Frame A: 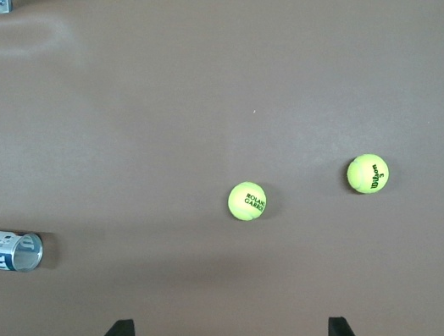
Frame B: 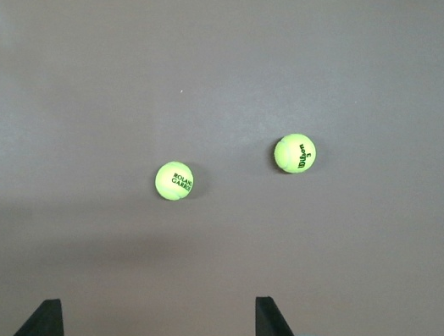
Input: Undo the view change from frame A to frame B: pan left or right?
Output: Left.
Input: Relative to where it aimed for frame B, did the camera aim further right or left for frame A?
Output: Left.
